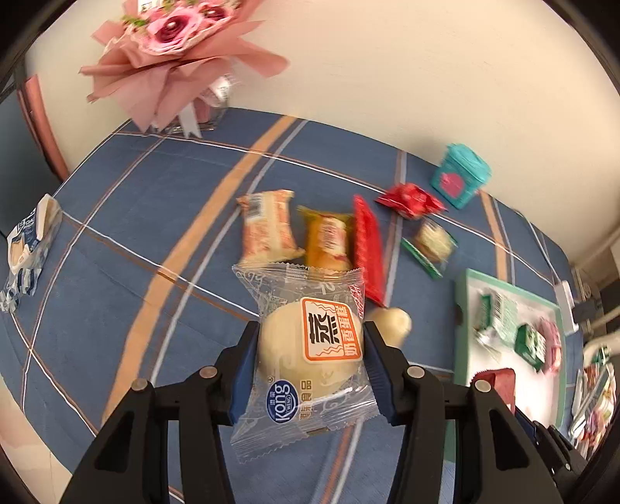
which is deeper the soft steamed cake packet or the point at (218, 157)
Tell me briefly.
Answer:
Farther: the point at (218, 157)
